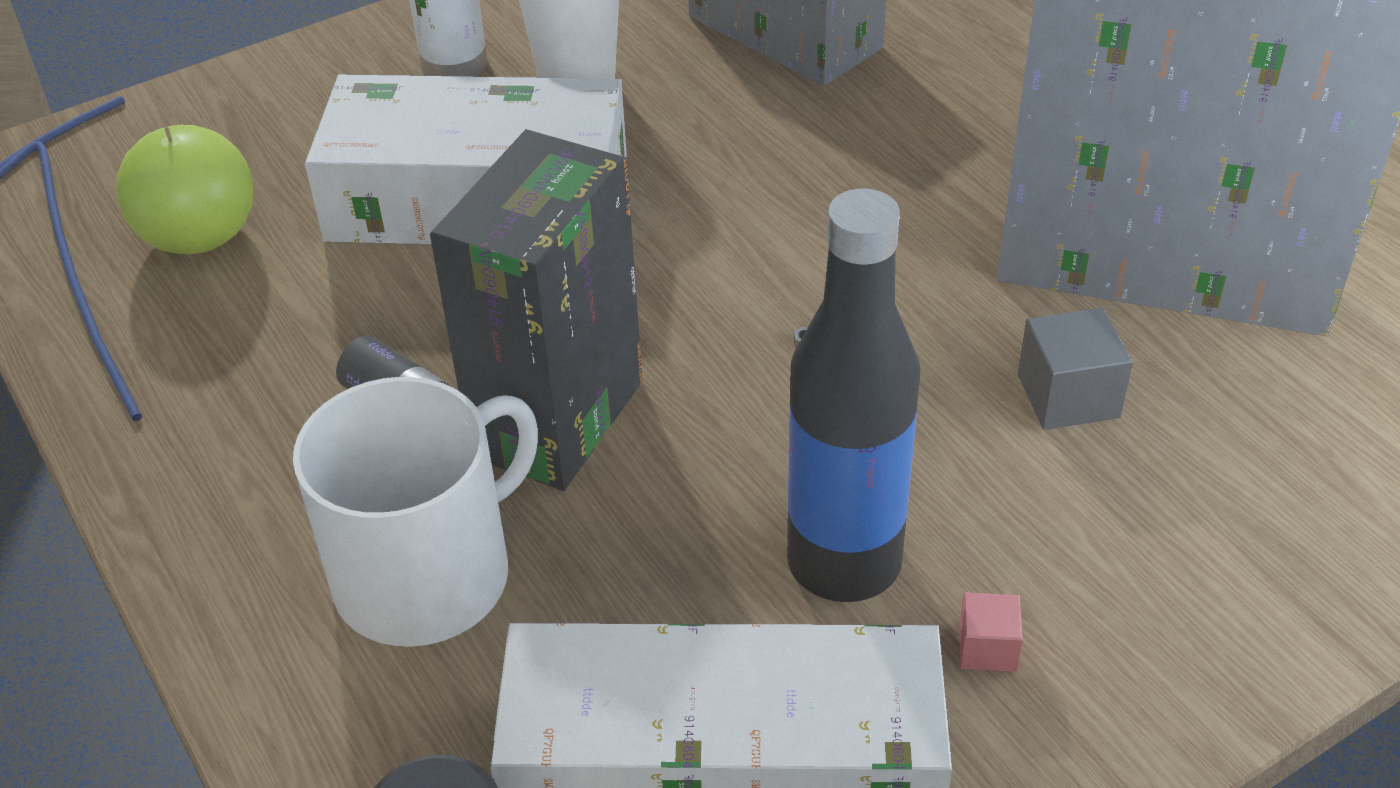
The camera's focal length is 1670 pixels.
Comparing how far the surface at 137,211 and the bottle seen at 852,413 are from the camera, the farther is the surface at 137,211.
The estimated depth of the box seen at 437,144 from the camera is 102cm.
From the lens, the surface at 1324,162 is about 89cm away.
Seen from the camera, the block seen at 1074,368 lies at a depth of 90cm.
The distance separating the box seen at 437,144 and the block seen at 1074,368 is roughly 41cm.
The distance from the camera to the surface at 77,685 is 168cm.
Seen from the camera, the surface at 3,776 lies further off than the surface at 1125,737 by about 82cm.
